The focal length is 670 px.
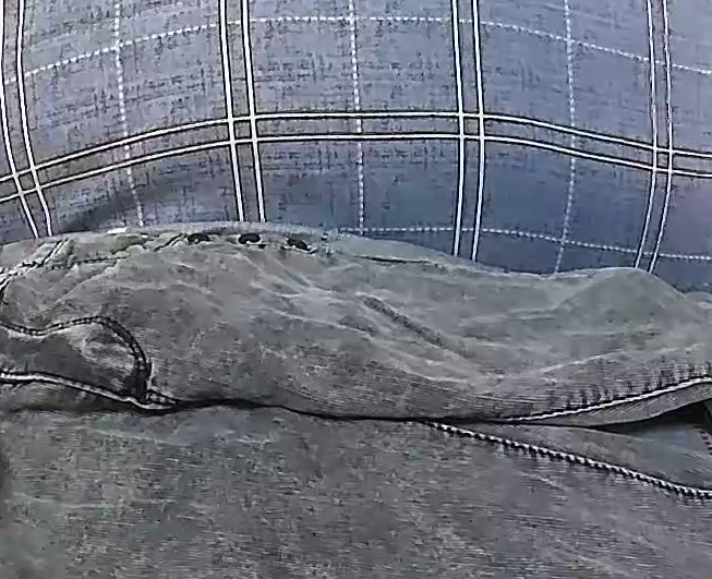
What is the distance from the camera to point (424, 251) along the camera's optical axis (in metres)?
0.486

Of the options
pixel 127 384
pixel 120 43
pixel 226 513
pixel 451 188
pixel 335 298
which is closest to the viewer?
pixel 226 513

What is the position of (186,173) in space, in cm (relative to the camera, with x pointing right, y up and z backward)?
(-11.2, 8.3, -44.8)

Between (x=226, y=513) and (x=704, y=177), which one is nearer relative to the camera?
(x=226, y=513)

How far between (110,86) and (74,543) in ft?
1.058

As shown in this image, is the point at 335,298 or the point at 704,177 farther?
the point at 704,177

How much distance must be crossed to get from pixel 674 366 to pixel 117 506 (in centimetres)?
25.8

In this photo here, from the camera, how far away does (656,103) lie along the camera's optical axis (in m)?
0.465

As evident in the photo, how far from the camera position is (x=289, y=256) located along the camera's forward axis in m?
0.426

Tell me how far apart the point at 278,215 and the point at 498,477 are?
0.271 metres

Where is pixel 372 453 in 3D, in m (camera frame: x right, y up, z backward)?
(0.007, -0.066, -0.267)

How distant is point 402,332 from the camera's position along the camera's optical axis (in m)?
0.348

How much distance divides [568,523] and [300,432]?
0.117m

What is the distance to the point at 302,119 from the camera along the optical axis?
44.7 centimetres

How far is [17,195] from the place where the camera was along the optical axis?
17.23 inches

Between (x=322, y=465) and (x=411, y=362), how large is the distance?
68mm

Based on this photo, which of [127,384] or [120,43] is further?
[120,43]

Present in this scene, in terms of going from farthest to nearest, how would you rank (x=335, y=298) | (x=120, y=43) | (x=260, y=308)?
(x=120, y=43) > (x=335, y=298) > (x=260, y=308)

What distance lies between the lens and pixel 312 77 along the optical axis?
17.33 inches

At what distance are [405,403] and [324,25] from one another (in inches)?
10.97

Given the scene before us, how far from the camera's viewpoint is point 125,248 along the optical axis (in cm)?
41.5

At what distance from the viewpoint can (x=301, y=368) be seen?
0.923ft

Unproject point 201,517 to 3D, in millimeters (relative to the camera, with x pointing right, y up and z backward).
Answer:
(-56, -81, -226)
